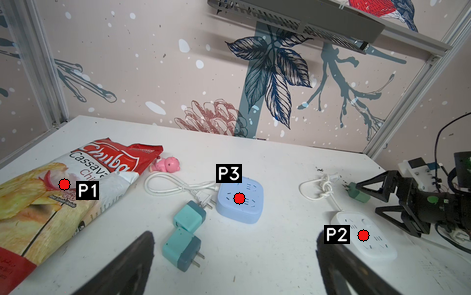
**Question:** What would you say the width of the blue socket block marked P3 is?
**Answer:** Around 0.097 m, I'd say.

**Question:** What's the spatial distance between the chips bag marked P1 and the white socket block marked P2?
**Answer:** About 0.564 m apart.

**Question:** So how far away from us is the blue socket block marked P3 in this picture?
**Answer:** It's roughly 0.348 m from the lens.

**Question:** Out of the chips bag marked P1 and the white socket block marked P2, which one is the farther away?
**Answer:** Looks like the white socket block.

